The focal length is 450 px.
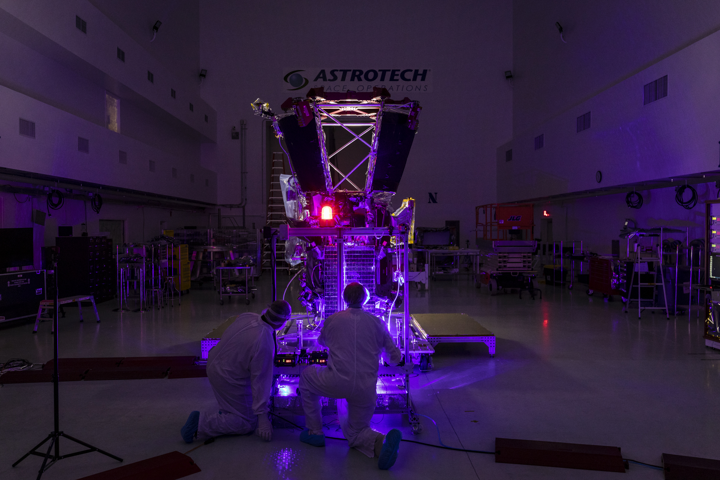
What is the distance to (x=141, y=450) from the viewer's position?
3.48 m

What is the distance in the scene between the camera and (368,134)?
52.5 feet

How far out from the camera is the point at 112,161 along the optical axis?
35.3 ft

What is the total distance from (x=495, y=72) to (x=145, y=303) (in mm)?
16101

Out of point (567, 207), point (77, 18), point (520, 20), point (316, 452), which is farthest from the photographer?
point (520, 20)

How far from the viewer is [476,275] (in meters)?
13.6

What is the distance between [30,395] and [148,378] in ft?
3.65

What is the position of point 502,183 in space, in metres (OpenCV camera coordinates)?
(5.85, -2.33, 18.27)

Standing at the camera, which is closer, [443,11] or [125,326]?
[125,326]

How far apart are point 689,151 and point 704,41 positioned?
77.8 inches

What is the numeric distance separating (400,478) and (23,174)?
30.1 ft

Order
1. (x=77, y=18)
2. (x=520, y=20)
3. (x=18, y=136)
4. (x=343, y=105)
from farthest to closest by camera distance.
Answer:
(x=520, y=20)
(x=77, y=18)
(x=18, y=136)
(x=343, y=105)

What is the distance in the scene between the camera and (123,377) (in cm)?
520

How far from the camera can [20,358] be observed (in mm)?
5914

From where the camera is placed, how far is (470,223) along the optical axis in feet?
62.6

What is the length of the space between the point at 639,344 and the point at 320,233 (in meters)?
5.32

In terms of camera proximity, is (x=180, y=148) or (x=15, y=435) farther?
(x=180, y=148)

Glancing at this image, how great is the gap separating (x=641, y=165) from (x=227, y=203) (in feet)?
48.3

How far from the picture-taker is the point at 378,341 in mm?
3627

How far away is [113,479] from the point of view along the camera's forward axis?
9.62ft

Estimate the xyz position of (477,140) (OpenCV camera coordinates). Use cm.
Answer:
(501, -426, 1898)

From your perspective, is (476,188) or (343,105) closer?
(343,105)

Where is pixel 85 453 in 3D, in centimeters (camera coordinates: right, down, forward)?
(-210, 163, 341)
